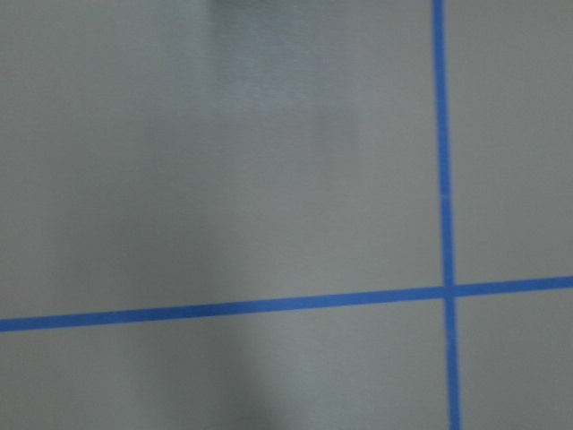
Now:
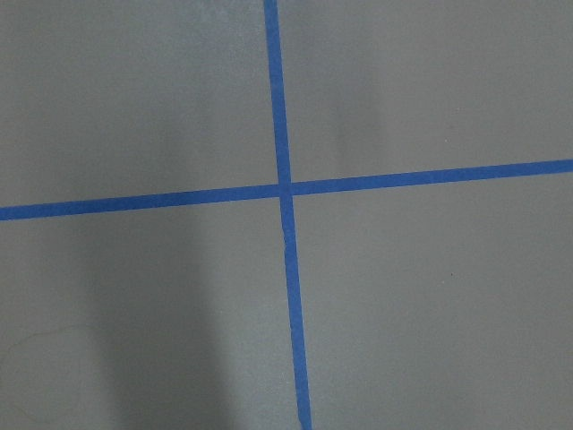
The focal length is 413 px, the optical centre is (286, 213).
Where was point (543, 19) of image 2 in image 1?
out of view
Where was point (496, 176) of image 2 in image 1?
out of view
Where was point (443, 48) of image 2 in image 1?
out of view
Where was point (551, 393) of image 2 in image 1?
out of view
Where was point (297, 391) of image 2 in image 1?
out of view
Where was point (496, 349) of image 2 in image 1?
out of view
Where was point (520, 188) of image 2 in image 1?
out of view
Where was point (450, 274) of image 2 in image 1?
out of view
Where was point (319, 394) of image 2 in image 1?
out of view
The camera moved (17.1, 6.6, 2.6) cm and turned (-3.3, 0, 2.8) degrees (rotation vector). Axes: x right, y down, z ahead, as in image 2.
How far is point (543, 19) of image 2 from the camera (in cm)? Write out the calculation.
Match in image 1: out of view, so can't triangulate
Depth ≈ 32.3 cm
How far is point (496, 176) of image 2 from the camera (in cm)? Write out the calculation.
Match in image 1: out of view, so can't triangulate
Depth ≈ 32.8 cm
